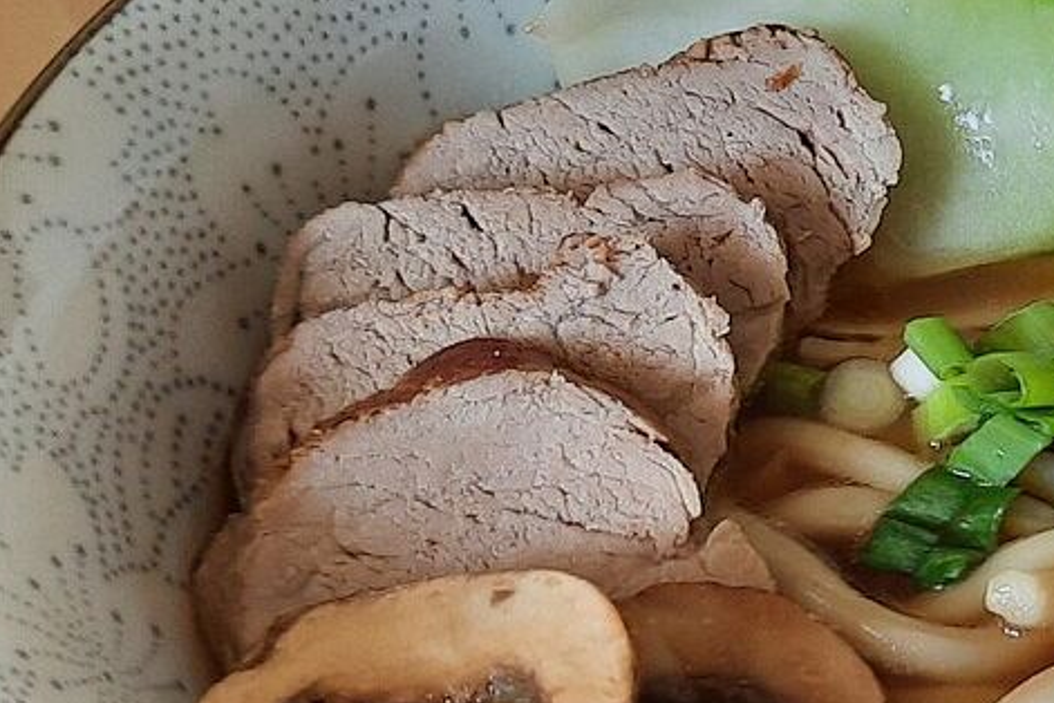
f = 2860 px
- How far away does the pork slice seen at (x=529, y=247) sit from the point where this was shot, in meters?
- 0.319 meters
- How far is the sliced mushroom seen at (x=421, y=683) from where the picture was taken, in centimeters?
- 27.8 centimeters
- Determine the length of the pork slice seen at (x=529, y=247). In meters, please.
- 0.056 meters
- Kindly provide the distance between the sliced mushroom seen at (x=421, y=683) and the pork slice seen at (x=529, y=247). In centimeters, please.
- 6.2 centimeters
